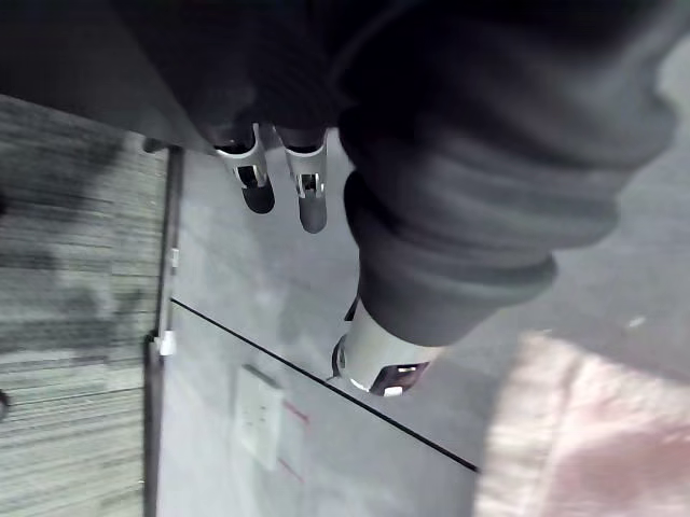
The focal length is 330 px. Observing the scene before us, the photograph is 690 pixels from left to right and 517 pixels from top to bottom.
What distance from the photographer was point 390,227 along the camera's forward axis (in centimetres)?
7.0

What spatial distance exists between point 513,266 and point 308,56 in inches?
2.62

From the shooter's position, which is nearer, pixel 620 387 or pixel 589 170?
pixel 589 170

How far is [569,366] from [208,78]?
20.4 cm

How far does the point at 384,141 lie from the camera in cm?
6.3

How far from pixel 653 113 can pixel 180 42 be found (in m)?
0.086

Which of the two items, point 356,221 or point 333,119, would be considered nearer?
point 356,221

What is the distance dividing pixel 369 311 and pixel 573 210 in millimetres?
55

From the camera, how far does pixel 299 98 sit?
4.24 inches

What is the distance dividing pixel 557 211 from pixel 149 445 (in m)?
0.791

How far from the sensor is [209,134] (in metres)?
0.114

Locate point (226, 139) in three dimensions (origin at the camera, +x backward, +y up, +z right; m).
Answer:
(-0.122, 0.049, -0.047)

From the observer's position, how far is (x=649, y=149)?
0.057 metres

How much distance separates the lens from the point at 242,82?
0.326 ft

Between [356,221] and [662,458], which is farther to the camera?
[662,458]

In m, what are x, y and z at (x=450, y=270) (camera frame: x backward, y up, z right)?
(-0.071, 0.000, 0.021)

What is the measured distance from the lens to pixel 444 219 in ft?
0.209

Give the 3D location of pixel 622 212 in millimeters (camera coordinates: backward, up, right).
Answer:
(-158, 28, 129)

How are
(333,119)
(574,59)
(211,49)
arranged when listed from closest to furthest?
(574,59)
(211,49)
(333,119)

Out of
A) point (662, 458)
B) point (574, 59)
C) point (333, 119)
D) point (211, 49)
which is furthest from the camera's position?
point (662, 458)

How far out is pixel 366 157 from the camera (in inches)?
2.64

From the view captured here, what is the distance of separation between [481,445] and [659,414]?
9.7cm

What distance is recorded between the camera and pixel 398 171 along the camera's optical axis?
6.3 cm
